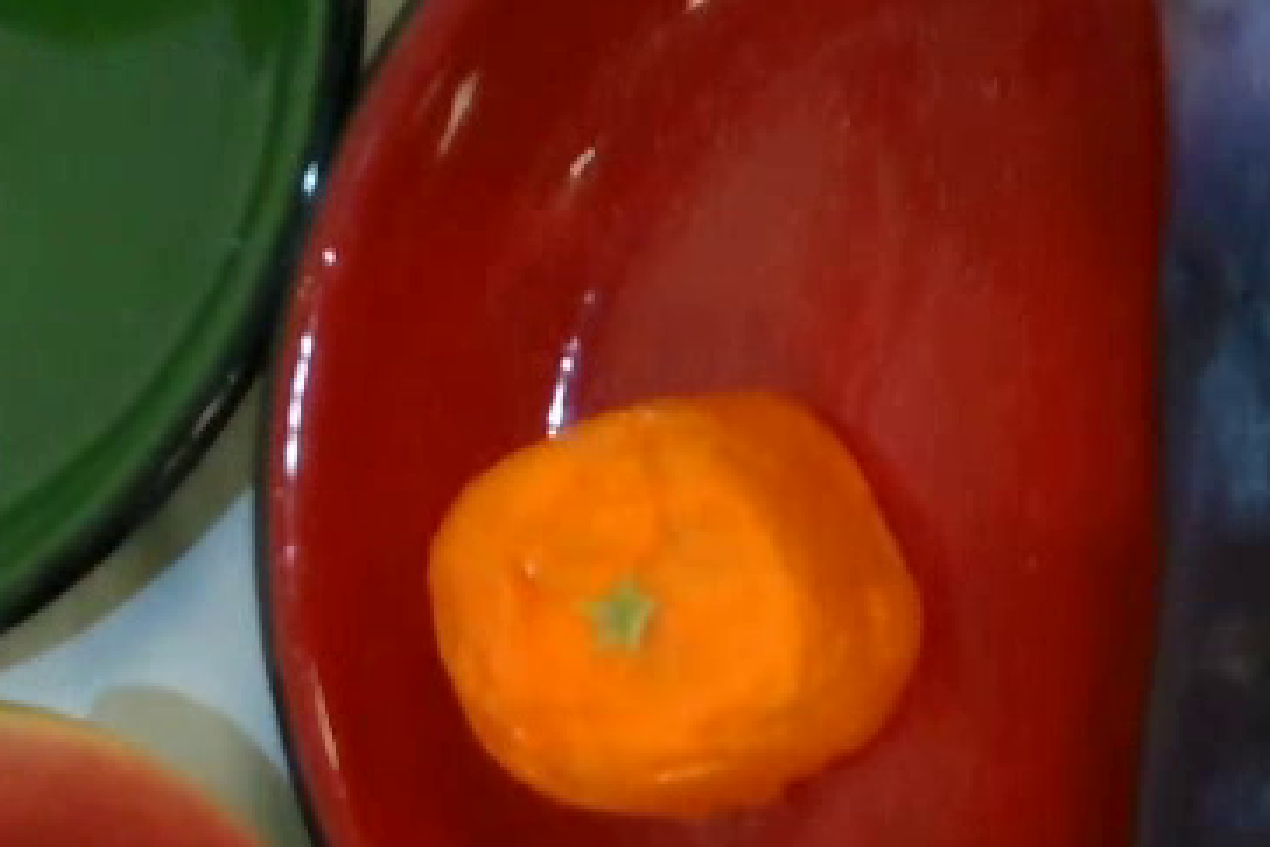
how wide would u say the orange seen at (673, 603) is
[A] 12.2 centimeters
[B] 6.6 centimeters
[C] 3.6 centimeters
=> B
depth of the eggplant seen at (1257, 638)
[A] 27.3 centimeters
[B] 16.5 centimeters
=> A
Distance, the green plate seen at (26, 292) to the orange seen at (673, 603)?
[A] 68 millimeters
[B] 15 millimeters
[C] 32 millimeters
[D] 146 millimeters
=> D
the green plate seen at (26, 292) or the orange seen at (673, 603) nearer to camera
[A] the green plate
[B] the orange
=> B
